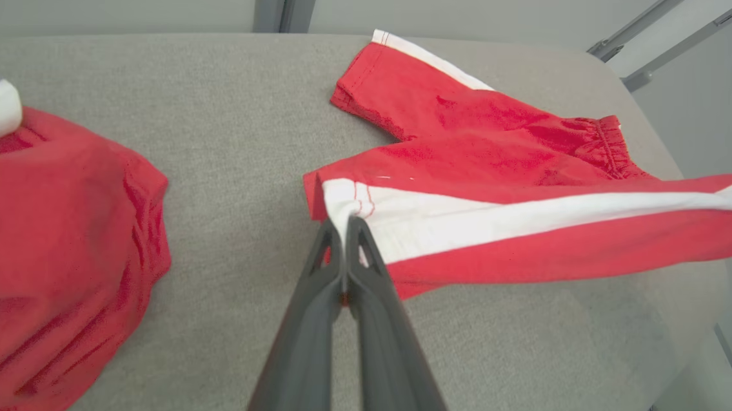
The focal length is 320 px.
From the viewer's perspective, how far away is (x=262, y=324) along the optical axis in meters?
0.208

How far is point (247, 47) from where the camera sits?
0.994ft

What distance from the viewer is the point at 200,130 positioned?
0.245 metres

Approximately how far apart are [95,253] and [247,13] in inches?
22.86

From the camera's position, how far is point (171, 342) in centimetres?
18.6

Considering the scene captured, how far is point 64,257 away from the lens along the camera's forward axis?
0.106m

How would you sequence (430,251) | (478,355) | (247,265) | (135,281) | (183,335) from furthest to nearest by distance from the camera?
(478,355) → (247,265) → (183,335) → (135,281) → (430,251)

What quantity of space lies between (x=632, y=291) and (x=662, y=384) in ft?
0.349

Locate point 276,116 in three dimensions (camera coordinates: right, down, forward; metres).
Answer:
(-0.078, -0.077, 0.275)

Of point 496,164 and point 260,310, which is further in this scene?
point 496,164

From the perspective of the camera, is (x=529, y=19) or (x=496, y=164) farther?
(x=529, y=19)

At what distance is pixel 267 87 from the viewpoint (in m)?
0.287

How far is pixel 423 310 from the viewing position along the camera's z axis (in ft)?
0.834

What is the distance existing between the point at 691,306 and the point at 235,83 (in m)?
0.613

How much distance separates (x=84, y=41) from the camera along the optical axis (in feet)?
0.817

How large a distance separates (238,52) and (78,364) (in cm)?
27.2

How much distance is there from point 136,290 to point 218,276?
0.051 m

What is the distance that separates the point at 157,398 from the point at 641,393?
0.450 meters

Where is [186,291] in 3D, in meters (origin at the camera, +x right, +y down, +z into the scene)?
(-0.115, 0.056, 0.198)

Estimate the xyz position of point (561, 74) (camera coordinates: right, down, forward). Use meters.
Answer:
(0.305, -0.205, 0.499)

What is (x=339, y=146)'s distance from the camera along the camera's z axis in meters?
0.284

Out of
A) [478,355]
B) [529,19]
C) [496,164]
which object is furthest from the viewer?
[529,19]

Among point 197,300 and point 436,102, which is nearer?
point 197,300
